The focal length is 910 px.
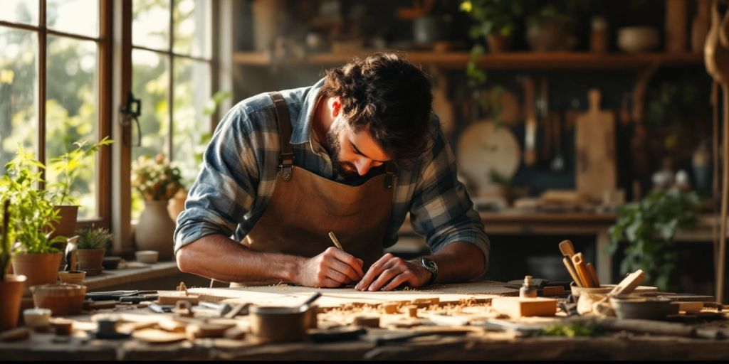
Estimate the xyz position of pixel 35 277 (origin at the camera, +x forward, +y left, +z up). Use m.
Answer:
(2.38, 0.86, -0.25)

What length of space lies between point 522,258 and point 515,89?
127cm

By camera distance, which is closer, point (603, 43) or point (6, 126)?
point (6, 126)

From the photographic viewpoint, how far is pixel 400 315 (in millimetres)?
2346

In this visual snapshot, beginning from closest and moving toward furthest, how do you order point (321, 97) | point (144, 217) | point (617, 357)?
1. point (617, 357)
2. point (321, 97)
3. point (144, 217)

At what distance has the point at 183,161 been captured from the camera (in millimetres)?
5555

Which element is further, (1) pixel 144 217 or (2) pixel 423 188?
(1) pixel 144 217

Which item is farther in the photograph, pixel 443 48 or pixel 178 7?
pixel 443 48

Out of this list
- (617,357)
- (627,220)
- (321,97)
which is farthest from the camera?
(627,220)

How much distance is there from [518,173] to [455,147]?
1.68 ft

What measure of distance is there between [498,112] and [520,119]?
215mm

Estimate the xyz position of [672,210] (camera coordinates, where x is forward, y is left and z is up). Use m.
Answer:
(5.70, -1.93, -0.18)

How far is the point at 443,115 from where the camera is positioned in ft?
22.1

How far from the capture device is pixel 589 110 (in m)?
6.64

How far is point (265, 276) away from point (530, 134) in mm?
4066

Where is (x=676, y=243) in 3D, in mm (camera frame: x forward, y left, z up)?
(6004, -2062, -407)

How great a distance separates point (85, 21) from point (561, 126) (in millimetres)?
3662

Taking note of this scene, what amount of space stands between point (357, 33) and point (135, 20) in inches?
82.3

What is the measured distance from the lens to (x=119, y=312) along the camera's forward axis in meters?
2.33

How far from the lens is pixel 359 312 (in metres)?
2.37

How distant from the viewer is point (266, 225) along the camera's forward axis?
332cm

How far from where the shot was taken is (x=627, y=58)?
20.4 feet

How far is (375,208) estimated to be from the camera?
11.1 ft
